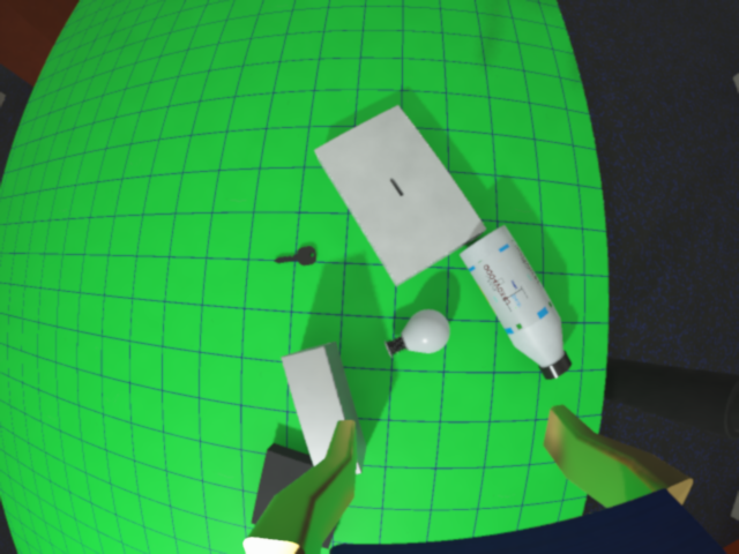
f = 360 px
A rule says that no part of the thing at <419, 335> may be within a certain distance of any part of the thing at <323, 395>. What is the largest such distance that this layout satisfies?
approximately 44 millimetres

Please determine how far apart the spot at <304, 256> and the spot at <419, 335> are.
approximately 134 millimetres

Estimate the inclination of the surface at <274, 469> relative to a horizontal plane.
approximately 0 degrees

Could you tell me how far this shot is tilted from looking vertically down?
approximately 7 degrees

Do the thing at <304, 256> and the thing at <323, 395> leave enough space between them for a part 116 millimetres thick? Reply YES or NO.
NO

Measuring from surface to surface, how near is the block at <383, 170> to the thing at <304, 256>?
approximately 49 millimetres

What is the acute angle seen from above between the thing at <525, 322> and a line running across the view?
approximately 59 degrees

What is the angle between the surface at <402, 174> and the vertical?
approximately 90 degrees

